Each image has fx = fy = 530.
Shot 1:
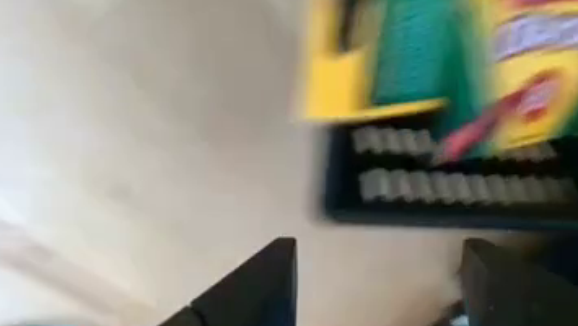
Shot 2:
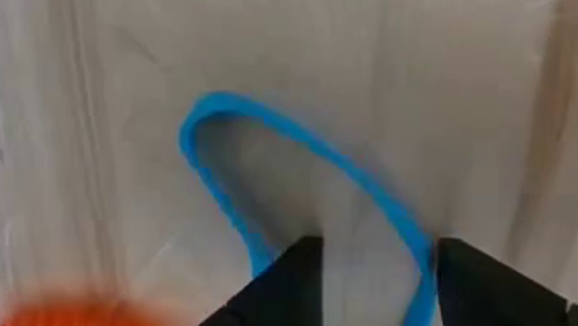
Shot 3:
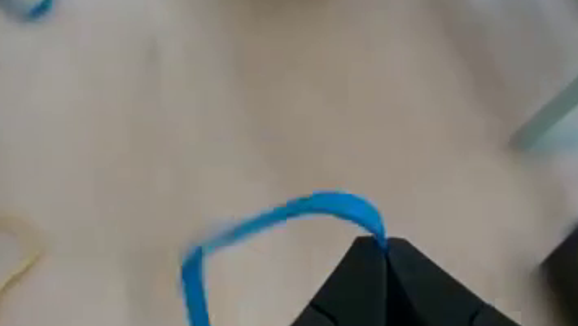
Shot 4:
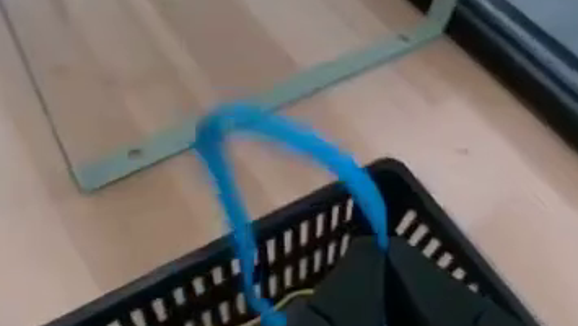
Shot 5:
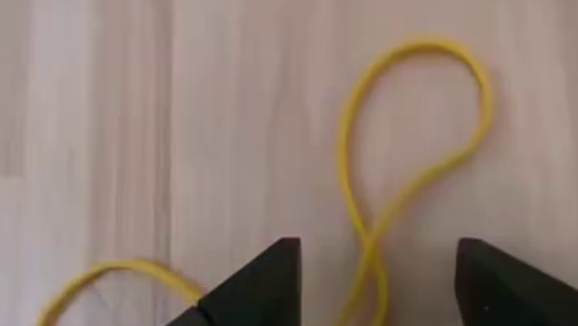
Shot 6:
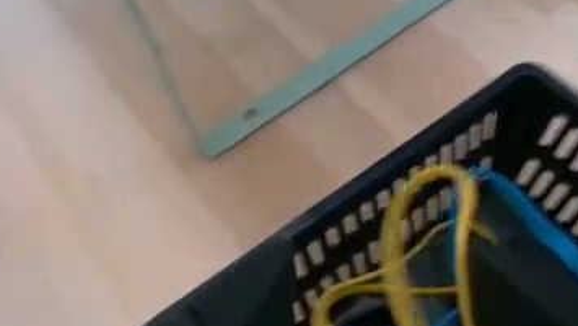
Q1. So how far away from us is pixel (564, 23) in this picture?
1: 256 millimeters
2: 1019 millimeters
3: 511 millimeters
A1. 1

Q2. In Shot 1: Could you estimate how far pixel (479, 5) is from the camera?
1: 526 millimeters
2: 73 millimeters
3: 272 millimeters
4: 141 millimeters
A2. 4

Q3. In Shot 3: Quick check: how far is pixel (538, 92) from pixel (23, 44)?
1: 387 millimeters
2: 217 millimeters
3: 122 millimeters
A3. 1

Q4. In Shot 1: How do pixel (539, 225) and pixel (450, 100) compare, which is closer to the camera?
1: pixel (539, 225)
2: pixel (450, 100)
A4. 2

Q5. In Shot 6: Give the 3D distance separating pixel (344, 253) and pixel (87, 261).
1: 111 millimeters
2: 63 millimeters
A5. 1

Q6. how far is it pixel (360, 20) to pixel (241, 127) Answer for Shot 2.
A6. 28 millimeters

